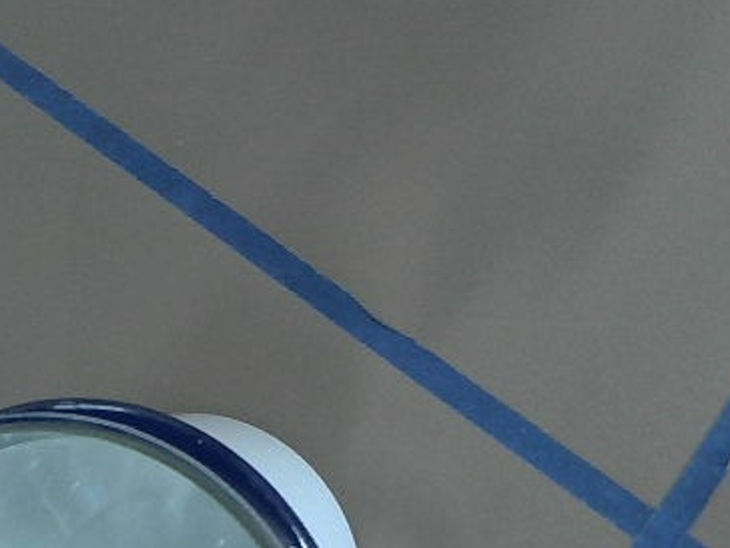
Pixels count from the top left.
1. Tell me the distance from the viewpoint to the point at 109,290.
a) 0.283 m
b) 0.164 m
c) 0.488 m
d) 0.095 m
a
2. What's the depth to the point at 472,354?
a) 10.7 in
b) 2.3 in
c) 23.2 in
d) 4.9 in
a
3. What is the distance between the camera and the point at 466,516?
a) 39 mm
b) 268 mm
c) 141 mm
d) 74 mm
b
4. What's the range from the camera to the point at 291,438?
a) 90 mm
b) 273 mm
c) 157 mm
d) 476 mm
b
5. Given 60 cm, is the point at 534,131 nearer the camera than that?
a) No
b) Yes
b
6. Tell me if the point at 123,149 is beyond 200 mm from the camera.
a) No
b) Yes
b
